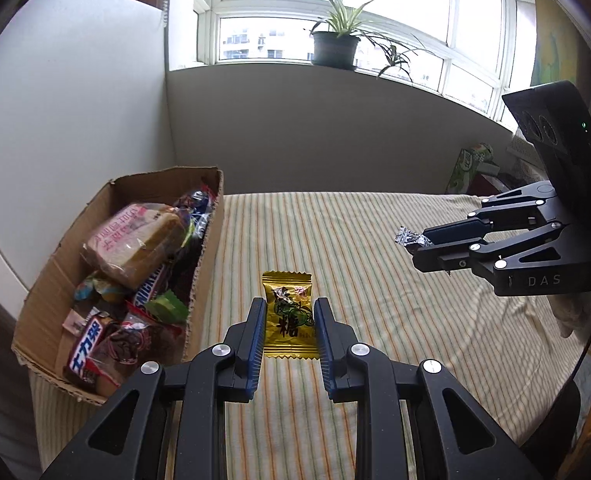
Query: What depth would a depth sensor at the camera report for the surface at (363,79)? Roughly is fine.
Result: 59 centimeters
Query: Judging from the image, how far is the surface at (241,60) from the surface at (363,79)? Roughly is fine.
Result: 86 centimeters
Query: For this image, determine the depth of the surface at (323,292). Roughly is fine.
Result: 22 centimeters
Query: Say the depth of the surface at (293,92). Roughly is fine.
Result: 60 centimeters
